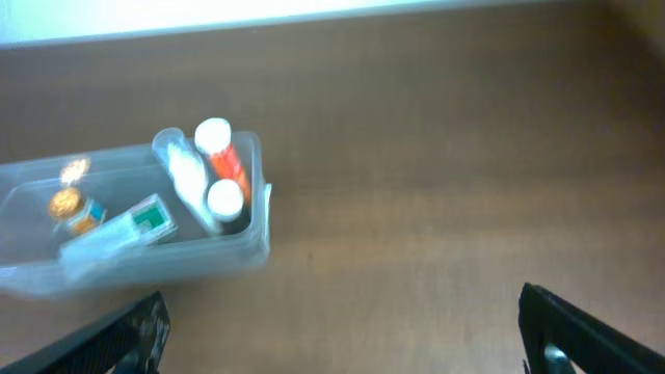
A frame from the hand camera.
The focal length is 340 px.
the bottle @ (230, 209) distance from fingertips	24.6 cm
the container @ (126, 177) left or right of hand	left
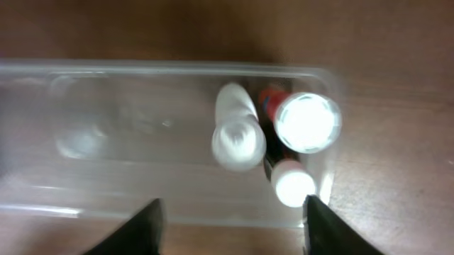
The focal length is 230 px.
the small white bottle @ (235, 130) distance from fingertips	6.9 cm
the container @ (108, 123) left or right of hand	left
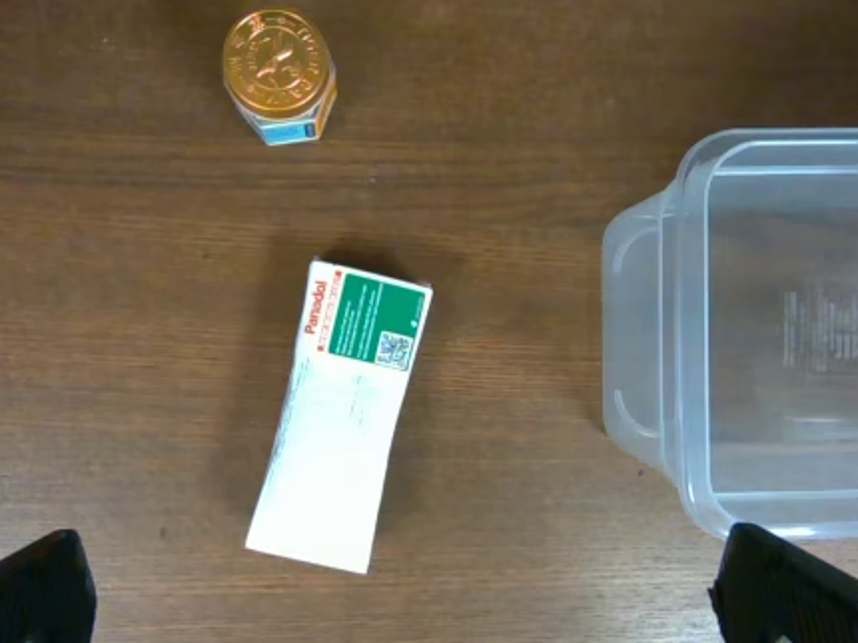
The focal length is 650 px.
the gold-lidded jar @ (278, 64) distance from fingertips	20.2 cm
the container @ (829, 268) left or right of hand	right
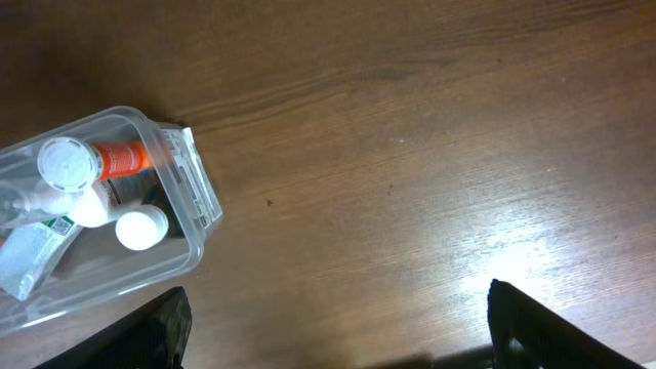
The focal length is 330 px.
the container @ (106, 261) distance from fingertips	36.5 cm
the bottle @ (76, 163) left or right of hand	left
